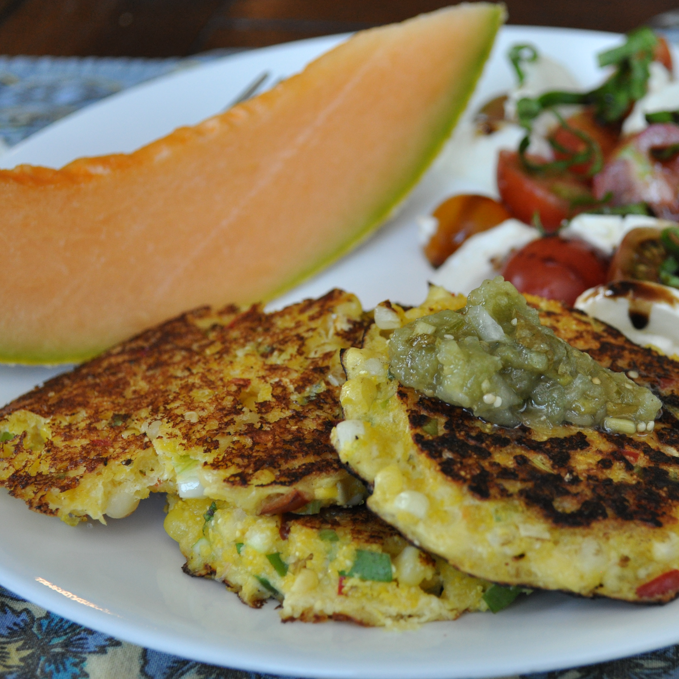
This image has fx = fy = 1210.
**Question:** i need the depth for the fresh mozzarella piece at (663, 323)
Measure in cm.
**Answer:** around 29.0 centimetres

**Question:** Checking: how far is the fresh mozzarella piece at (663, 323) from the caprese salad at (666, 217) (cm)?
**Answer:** around 5.7 centimetres

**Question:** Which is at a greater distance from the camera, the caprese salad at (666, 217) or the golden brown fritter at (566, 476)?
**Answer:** the caprese salad

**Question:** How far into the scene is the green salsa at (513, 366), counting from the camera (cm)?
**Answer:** around 22.7 centimetres

